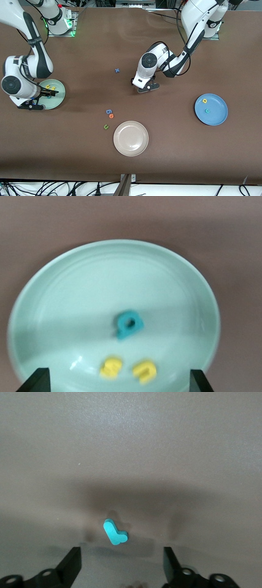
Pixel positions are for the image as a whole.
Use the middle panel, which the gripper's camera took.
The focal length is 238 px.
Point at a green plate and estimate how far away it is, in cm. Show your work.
Location: (57, 306)
Edges: (7, 331), (219, 331)
Size in the image = 219 - 7 = 212 px
True size ≈ 20.0 cm
Distance = focal length · true size / size in the image = 238 · 20.0 / 212 = 22.5 cm
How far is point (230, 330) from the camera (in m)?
0.273
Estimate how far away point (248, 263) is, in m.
0.244
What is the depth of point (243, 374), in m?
0.301
